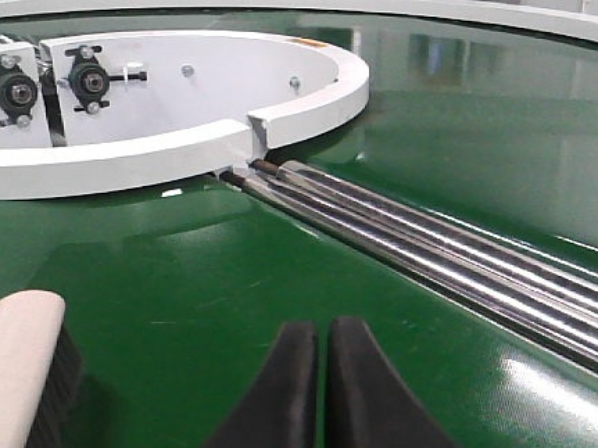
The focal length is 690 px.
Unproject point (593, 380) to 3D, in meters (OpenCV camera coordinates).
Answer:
(0.160, 0.085, 0.375)

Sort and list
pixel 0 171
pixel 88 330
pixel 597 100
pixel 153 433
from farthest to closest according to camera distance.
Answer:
pixel 597 100 > pixel 0 171 > pixel 88 330 > pixel 153 433

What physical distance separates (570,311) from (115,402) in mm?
278

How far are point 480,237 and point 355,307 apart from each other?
5.66 inches

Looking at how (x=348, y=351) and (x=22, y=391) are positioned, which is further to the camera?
(x=22, y=391)

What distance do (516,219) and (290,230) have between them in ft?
0.607

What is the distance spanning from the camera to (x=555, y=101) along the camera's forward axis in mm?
858

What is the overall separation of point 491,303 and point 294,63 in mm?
665

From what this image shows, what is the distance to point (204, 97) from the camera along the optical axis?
1.127 meters

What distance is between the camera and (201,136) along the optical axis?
0.632m

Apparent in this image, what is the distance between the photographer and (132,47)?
1.102m

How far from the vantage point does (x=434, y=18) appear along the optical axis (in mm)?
1436

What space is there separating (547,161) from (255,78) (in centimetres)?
54.4

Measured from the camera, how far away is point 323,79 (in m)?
0.939

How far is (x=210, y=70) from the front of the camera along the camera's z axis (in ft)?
3.647

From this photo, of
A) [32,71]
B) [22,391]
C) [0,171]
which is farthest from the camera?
[32,71]

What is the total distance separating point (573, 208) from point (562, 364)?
22.6 cm

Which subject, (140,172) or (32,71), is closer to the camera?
(140,172)

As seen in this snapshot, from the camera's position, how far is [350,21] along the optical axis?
1.437m

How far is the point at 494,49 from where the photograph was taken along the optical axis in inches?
45.59

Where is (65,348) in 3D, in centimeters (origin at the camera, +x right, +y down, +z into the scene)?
(-11.7, 6.3, 35.5)

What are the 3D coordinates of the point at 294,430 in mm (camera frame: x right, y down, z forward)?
(0, 26, 88)
